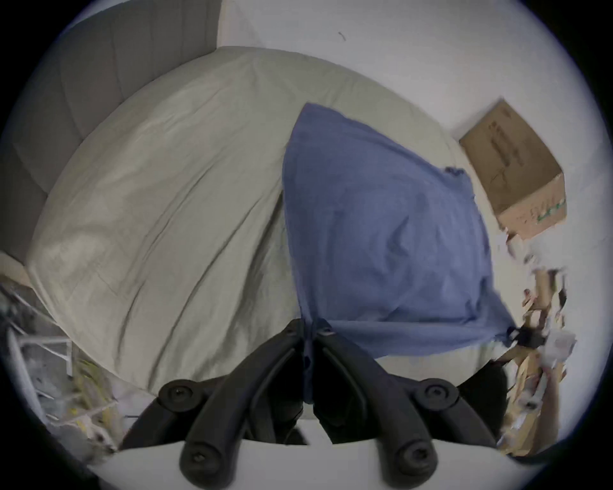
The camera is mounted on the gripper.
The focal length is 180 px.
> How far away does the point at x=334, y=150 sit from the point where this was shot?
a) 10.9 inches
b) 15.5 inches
a)
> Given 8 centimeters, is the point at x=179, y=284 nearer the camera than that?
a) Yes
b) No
b)
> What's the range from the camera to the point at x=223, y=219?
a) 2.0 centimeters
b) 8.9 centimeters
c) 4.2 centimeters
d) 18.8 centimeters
d)
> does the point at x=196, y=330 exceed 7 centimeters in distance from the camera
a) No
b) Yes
b)
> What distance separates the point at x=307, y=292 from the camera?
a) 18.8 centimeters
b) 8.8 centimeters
a)
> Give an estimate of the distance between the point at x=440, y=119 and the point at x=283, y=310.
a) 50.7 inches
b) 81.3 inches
a)
